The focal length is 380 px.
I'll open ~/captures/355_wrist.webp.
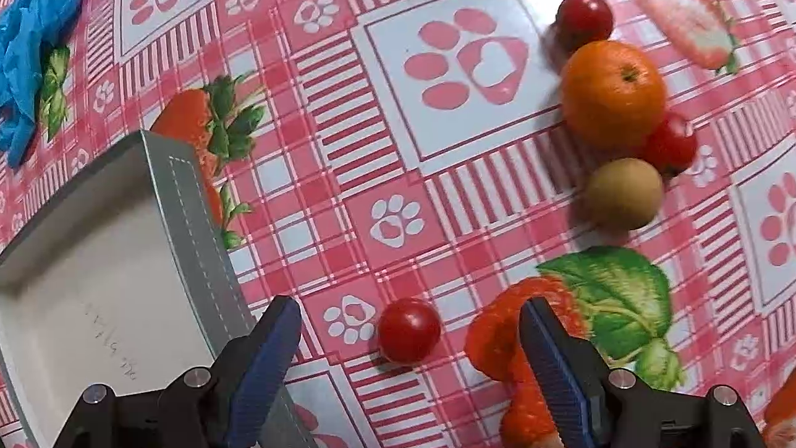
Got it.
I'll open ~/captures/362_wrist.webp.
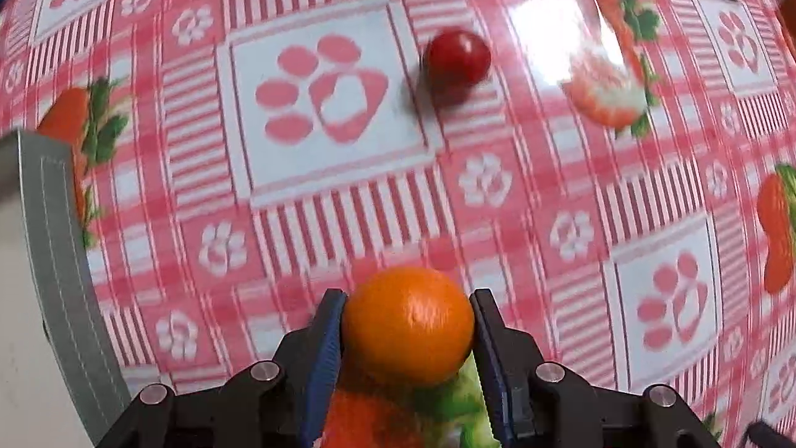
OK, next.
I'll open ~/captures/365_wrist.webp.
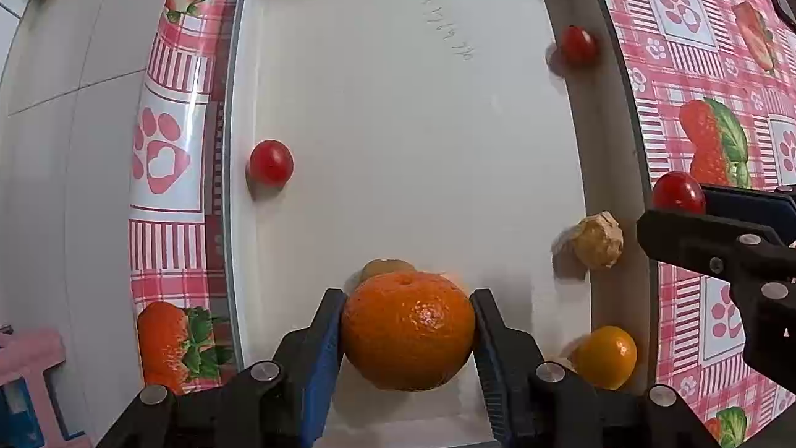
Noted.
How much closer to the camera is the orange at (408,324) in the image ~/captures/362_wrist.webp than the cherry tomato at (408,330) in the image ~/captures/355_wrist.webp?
1.0 inches
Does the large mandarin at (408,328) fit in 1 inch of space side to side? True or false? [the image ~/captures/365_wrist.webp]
false
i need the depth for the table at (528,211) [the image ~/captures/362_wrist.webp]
5.2 inches
